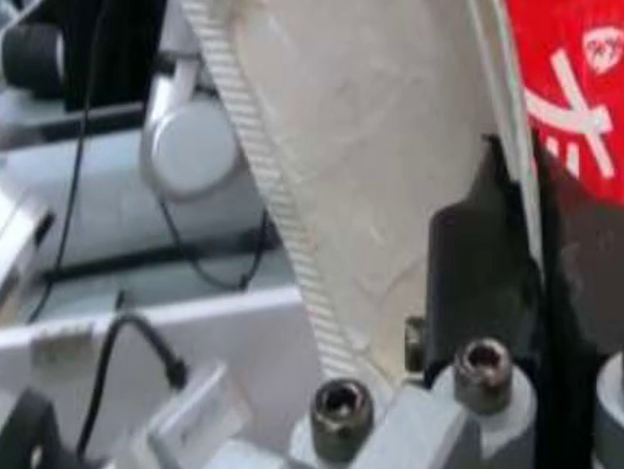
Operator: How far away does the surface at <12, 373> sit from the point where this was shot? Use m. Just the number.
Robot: 0.61
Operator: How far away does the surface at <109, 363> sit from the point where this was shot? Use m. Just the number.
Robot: 0.62
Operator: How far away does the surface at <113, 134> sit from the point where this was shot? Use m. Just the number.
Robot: 1.11
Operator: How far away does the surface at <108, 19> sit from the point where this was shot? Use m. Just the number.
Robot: 1.73
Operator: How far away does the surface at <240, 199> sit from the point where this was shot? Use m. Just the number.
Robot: 1.10
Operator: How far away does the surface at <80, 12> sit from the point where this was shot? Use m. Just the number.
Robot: 1.77
